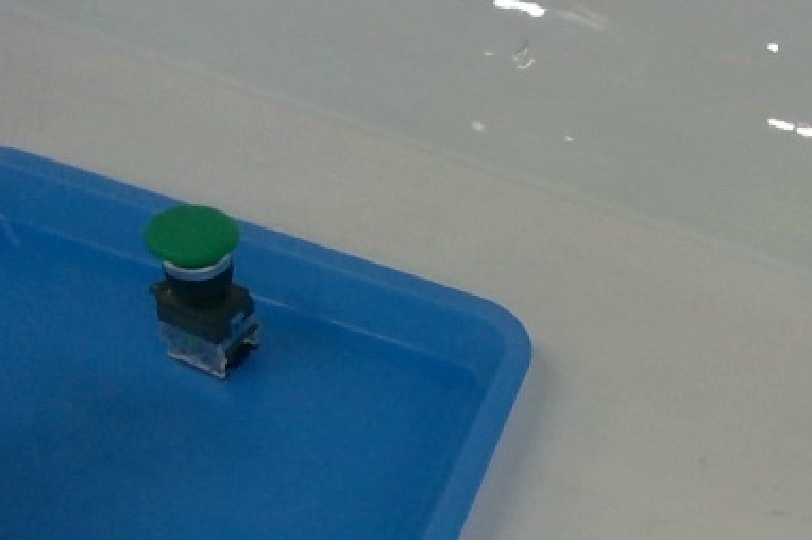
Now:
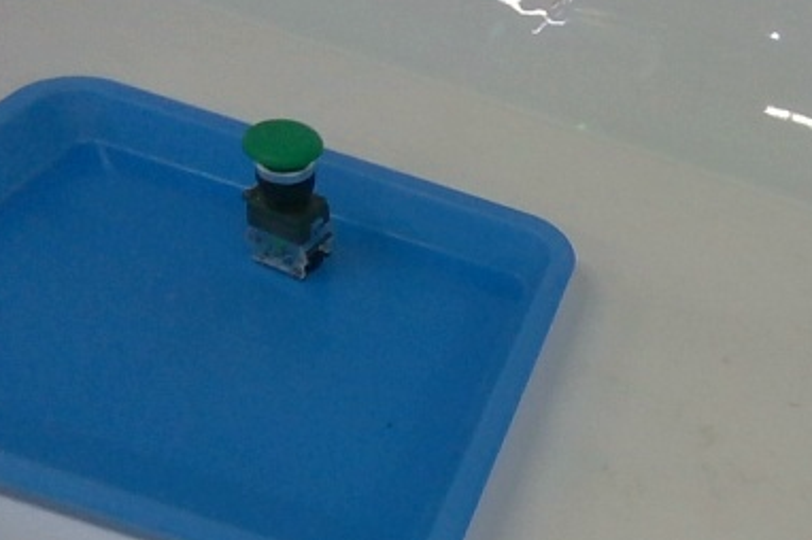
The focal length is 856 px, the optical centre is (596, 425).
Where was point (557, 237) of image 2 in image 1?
[512, 323]
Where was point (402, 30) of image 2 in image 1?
[355, 80]
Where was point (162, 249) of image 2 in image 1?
[65, 345]
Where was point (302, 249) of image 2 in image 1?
[221, 347]
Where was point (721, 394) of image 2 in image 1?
[697, 502]
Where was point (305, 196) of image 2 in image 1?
[222, 290]
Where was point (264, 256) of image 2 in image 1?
[180, 352]
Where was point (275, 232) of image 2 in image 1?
[189, 329]
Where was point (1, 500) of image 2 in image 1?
out of view
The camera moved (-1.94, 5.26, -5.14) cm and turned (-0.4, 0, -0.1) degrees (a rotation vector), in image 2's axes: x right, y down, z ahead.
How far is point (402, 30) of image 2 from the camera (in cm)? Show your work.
Same point in image 1: (355, 80)
Lens distortion: small
With the camera's turn undone = (355, 80) rotated by (0.4, 0, 0.1) degrees = (355, 73)
Shift in x = 355 - 402 = -47 px
Pixels from centre = 355 - 596 = -241 px
Depth = (focal length × move right - pixels from centre × move ahead) / shift = (856 × (-1.94) - (-241) × (-5.14)) / (-47) = (-1660.64 - 1238.74) / (-47) = -2899.38 / (-47) = 61.7 cm
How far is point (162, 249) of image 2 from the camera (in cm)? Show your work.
Same point in image 1: (65, 345)
Lens distortion: small
With the camera's turn undone = (65, 345) rotated by (0.4, 0, 0.1) degrees = (65, 338)
Shift in x = 65 - 162 = -97 px
Pixels from centre = 65 - 596 = -531 px
Depth = (focal length × move right - pixels from centre × move ahead) / shift = (856 × (-1.94) - (-531) × (-5.14)) / (-97) = (-1660.64 - 2729.34) / (-97) = -4389.98 / (-97) = 45.3 cm
